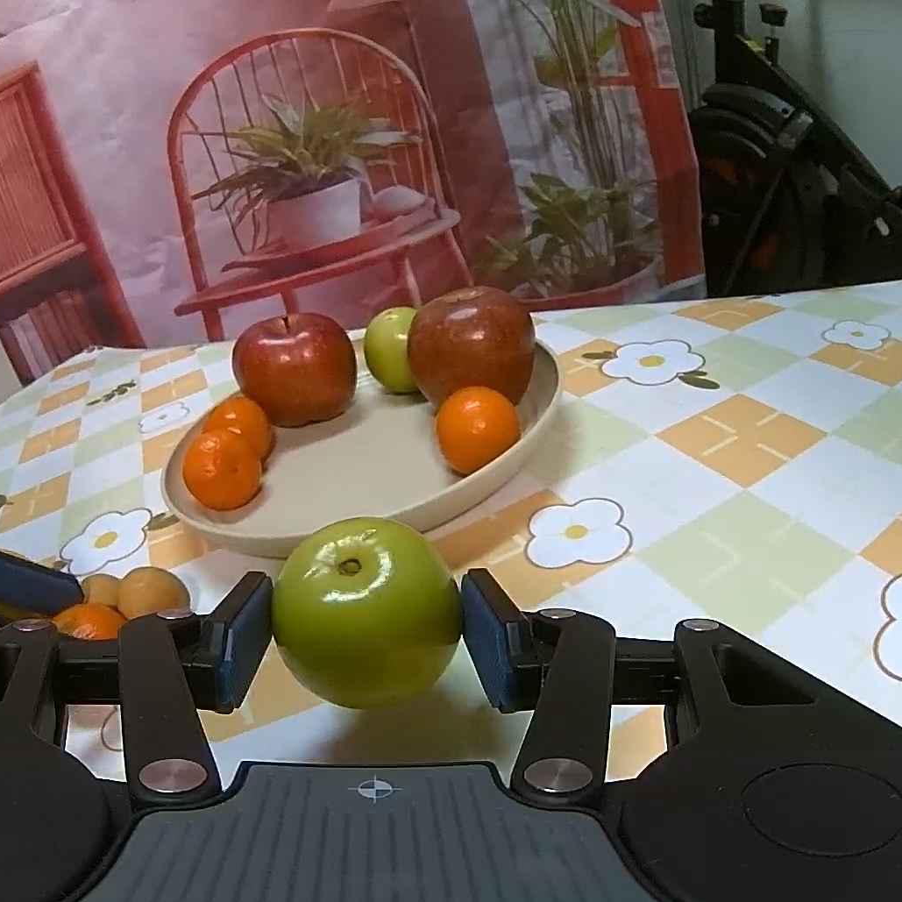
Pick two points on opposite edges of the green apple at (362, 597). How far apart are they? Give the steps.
Actual size ≈ 4.2 cm
Edge pixels: (346, 519), (386, 706)
Size in pixels = sqrt((386 - 346)^2 + (706 - 519)^2) = 191 px
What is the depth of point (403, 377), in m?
0.344
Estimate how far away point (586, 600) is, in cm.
19.6
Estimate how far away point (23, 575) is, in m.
0.208
